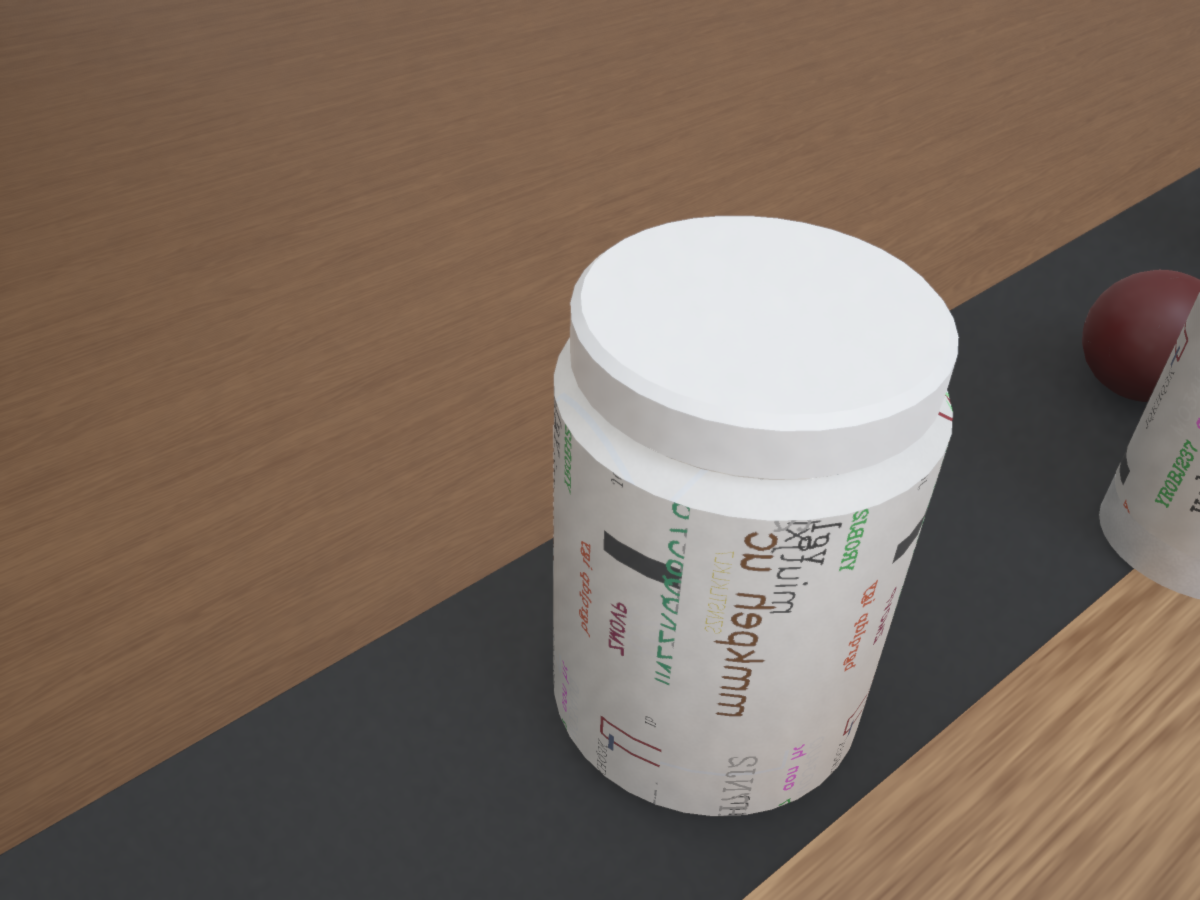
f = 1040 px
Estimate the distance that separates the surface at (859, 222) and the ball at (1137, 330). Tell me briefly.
I'd say 1499 mm.

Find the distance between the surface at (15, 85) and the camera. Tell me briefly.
About 2151 mm.

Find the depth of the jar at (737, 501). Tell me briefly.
The depth is 186 mm.

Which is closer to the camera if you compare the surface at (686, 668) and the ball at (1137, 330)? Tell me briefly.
I'd say the surface at (686, 668).

